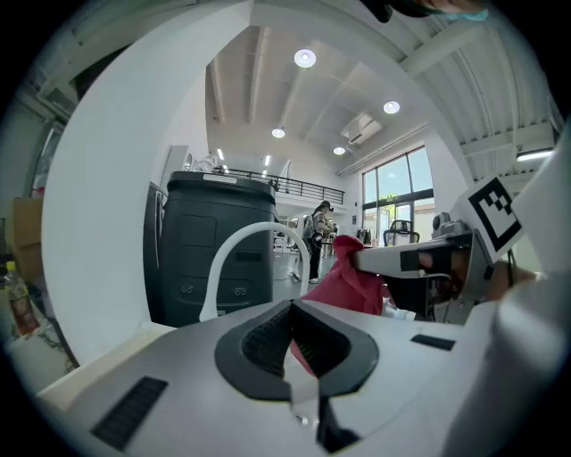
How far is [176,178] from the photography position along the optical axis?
0.411m

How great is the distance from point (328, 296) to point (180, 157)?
2.223 meters

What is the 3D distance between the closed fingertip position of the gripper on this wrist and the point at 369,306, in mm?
90

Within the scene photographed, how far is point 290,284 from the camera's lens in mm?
2219

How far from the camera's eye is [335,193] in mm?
6277

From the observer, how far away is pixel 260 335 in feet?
0.211

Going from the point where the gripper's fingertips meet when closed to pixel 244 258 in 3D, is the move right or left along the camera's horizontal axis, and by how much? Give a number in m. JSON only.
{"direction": "left", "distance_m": 0.193}

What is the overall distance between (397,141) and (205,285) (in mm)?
6076

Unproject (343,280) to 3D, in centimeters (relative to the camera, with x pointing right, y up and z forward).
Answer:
(6.2, -5.5, 14.2)

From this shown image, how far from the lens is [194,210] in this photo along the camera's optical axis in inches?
19.05

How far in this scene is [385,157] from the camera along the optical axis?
4091 millimetres

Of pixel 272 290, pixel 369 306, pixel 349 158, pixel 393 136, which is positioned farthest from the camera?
pixel 349 158

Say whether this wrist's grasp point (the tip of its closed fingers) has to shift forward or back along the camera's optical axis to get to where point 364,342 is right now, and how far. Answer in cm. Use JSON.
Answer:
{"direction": "back", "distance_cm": 6.4}

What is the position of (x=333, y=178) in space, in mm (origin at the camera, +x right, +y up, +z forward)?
(2198, 2628, 6133)

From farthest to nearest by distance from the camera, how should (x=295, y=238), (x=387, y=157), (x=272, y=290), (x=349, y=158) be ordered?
1. (x=349, y=158)
2. (x=387, y=157)
3. (x=272, y=290)
4. (x=295, y=238)

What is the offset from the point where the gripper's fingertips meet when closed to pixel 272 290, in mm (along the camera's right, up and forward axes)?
(-87, -247, 545)

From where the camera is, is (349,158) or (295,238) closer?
(295,238)

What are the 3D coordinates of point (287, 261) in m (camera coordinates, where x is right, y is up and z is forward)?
(-0.011, -0.907, 4.122)

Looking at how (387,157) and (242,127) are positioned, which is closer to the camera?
(387,157)

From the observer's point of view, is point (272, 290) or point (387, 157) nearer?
point (272, 290)

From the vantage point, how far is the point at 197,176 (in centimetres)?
43.1

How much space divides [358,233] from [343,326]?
5967mm

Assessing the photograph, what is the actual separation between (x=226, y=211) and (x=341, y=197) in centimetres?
670.5

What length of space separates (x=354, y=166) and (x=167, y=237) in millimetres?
6800

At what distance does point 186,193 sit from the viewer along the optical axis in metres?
0.473

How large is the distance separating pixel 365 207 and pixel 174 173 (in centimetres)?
642.2

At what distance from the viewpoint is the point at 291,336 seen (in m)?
0.096
